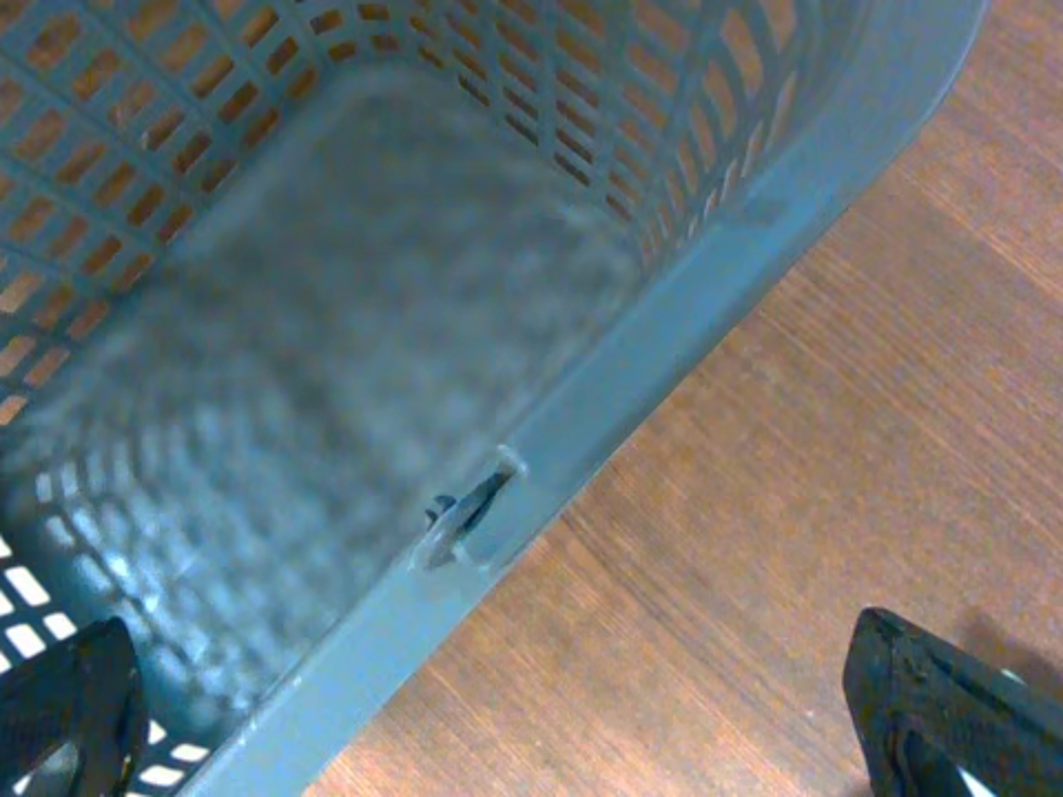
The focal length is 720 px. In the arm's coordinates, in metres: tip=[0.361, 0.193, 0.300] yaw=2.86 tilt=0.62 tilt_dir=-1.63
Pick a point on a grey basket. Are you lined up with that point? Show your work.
Grey basket: pixel (40, 145)
Where the gripper would land, going straight down: (580, 545)
Gap right in the picture ≈ -0.232 m
Gap up in the picture ≈ 0.176 m
Picture right, in the arm's axes = (cos(yaw), sin(yaw)) = (cos(2.86), sin(2.86)) = (-0.961, 0.278)
Picture up, in the arm's axes = (-sin(yaw), cos(yaw)) = (-0.278, -0.961)
Move = gap right × picture right + gap up × picture up = -0.232 × (-0.961, 0.278) + 0.176 × (-0.278, -0.961) = (0.174, -0.234) m
Goal = tip + move = (0.361, 0.193) + (0.174, -0.234) = (0.535, -0.041) m
Length of the move = √(0.174² + (-0.234)²) = 0.292 m
Lined up (within 0.02 m)? 0.292 ≥ 0.02, so no
